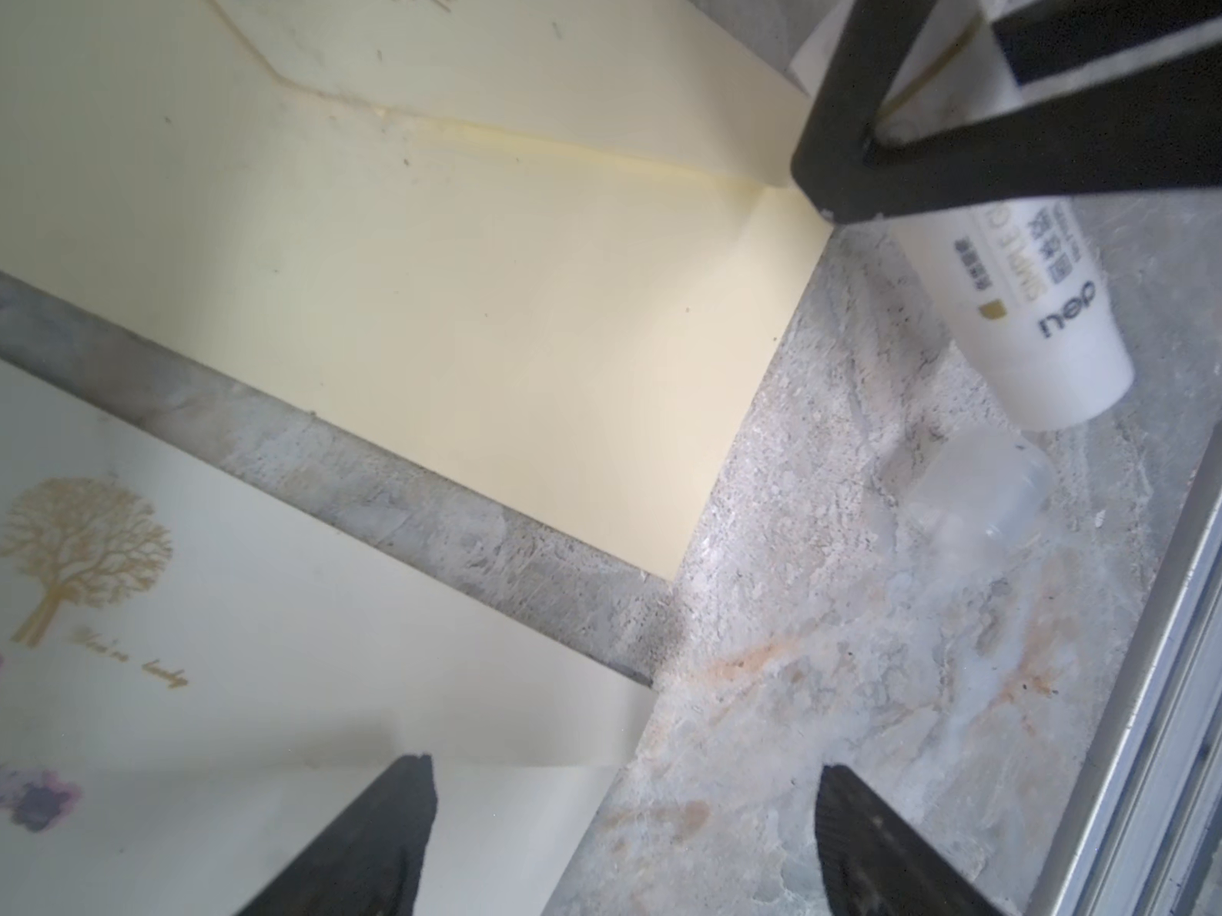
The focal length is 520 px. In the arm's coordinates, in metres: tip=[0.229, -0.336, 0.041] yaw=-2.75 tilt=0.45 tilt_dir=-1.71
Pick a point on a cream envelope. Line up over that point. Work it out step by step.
Cream envelope: pixel (473, 312)
Going straight down, the gripper lands at: (588, 691)
Offset right in the picture ≈ -0.024 m
Offset up in the picture ≈ 0.083 m
Picture right, in the arm's axes = (cos(yaw), sin(yaw)) = (cos(-2.75), sin(-2.75)) = (-0.924, -0.382)
Picture up, in the arm's axes = (-sin(yaw), cos(yaw)) = (0.382, -0.924)
Move = offset right × picture right + offset up × picture up = -0.024 × (-0.924, -0.382) + 0.083 × (0.382, -0.924) = (0.054, -0.068) m
New position = tip + move = (0.229, -0.336) + (0.054, -0.068) = (0.283, -0.404) m
Distance to move = √(0.054² + (-0.068)²) = 0.087 m
Lined up before moving (within 0.02 m)? 0.087 ≥ 0.02, so no
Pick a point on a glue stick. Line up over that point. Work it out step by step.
Glue stick: pixel (1034, 312)
Going straight down, the gripper lands at: (588, 691)
Offset right in the picture ≈ 0.082 m
Offset up in the picture ≈ 0.080 m
Picture right, in the arm's axes = (cos(yaw), sin(yaw)) = (cos(-2.75), sin(-2.75)) = (-0.924, -0.382)
Picture up, in the arm's axes = (-sin(yaw), cos(yaw)) = (0.382, -0.924)
Move = offset right × picture right + offset up × picture up = 0.082 × (-0.924, -0.382) + 0.080 × (0.382, -0.924) = (-0.045, -0.105) m
New position = tip + move = (0.229, -0.336) + (-0.045, -0.105) = (0.184, -0.441) m
Distance to move = √((-0.045)² + (-0.105)²) = 0.114 m
Lined up before moving (within 0.02 m)? 0.114 ≥ 0.02, so no
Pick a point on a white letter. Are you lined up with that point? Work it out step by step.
White letter: pixel (152, 632)
Going straight down, the gripper lands at: (588, 691)
Offset right in the picture ≈ -0.088 m
Offset up in the picture ≈ 0.022 m
Picture right, in the arm's axes = (cos(yaw), sin(yaw)) = (cos(-2.75), sin(-2.75)) = (-0.924, -0.382)
Picture up, in the arm's axes = (-sin(yaw), cos(yaw)) = (0.382, -0.924)
Move = offset right × picture right + offset up × picture up = -0.088 × (-0.924, -0.382) + 0.022 × (0.382, -0.924) = (0.090, 0.013) m
New position = tip + move = (0.229, -0.336) + (0.090, 0.013) = (0.319, -0.323) m
Distance to move = √(0.090² + 0.013²) = 0.091 m
Lined up (within 0.02 m)? 0.091 ≥ 0.02, so no
